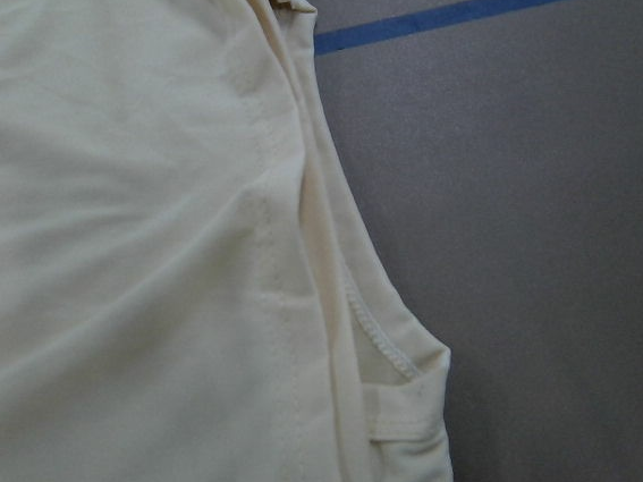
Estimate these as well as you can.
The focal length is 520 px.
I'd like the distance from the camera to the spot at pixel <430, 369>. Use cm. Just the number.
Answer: 16.6
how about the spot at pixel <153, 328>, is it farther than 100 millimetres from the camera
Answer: yes
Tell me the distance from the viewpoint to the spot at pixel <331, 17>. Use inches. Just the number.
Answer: 8.7
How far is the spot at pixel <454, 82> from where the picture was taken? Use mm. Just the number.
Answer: 207
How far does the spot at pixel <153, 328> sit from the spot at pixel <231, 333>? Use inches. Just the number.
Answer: 1.0
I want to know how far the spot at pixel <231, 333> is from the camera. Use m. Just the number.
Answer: 0.172
